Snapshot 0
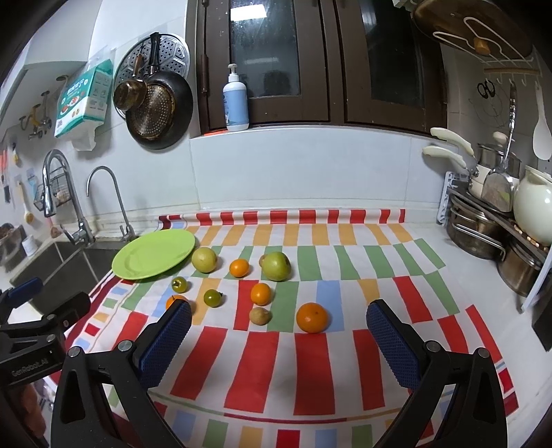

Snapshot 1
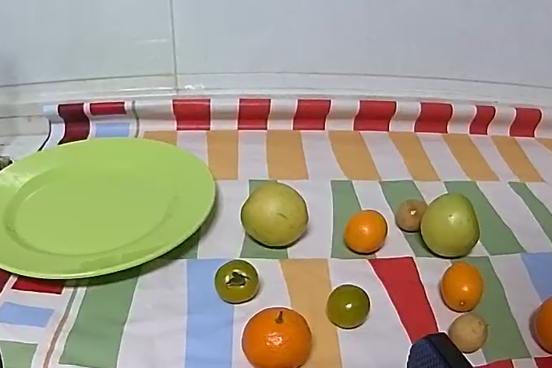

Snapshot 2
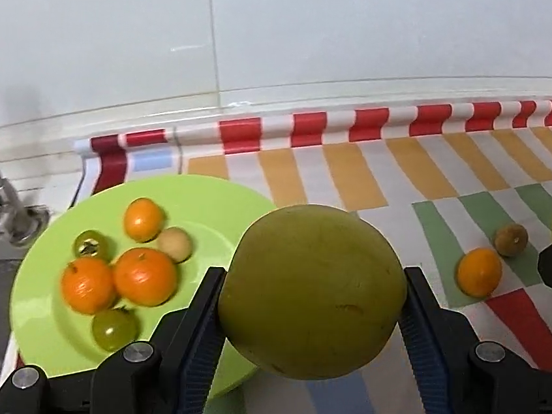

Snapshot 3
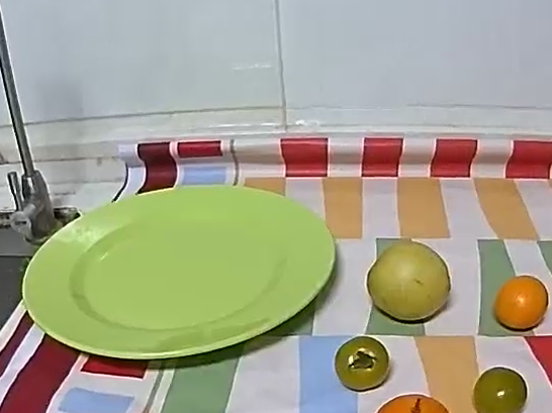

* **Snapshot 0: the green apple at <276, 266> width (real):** 0.049 m.
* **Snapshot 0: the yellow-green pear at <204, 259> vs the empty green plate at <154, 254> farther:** The empty green plate.
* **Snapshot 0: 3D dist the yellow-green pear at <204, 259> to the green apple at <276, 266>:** 0.135 m.
